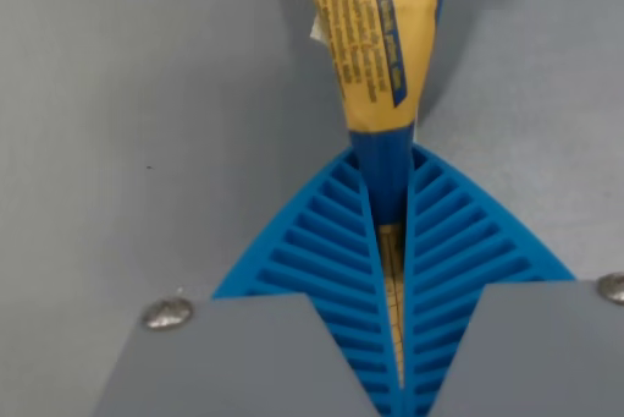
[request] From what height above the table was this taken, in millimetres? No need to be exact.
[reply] 196 mm
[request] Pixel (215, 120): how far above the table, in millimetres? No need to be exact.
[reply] 0 mm
